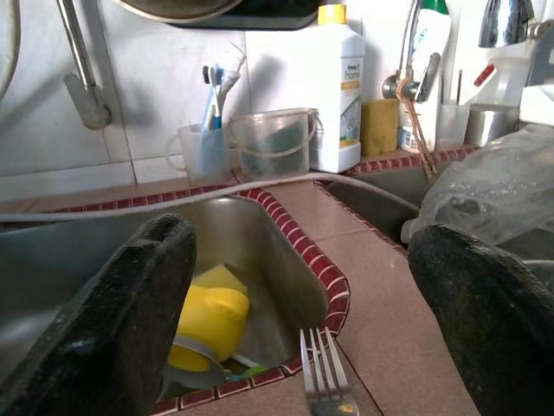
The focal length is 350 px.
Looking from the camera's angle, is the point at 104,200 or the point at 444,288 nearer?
the point at 444,288

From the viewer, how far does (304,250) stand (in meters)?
0.331

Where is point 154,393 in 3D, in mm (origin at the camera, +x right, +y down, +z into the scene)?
(-26, 39, 71)

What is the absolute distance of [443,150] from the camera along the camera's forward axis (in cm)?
59.9

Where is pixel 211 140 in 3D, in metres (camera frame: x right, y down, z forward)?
(-0.093, -0.090, 0.476)

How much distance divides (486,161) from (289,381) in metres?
0.491

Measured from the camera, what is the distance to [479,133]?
0.616 metres

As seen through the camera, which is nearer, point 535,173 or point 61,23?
point 61,23

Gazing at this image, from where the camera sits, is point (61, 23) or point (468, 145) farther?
point (468, 145)

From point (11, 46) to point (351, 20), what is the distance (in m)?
0.448

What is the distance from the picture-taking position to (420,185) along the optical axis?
58.4cm

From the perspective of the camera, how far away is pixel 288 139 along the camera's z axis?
1.500 feet

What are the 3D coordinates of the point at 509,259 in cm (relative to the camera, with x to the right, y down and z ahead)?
(4.8, 1.1, 7.3)

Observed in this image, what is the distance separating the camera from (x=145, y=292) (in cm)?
6.6

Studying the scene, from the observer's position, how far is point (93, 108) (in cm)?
41.2

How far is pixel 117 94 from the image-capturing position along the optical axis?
47.7cm

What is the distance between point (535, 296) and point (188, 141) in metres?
0.458

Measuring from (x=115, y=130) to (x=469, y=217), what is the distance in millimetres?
523

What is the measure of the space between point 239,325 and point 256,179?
0.641 ft

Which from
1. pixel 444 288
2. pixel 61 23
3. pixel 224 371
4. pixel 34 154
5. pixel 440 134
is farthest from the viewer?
pixel 440 134

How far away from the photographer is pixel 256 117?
1.450 feet

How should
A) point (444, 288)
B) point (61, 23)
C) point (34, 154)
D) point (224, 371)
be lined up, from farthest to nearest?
point (34, 154) → point (61, 23) → point (224, 371) → point (444, 288)
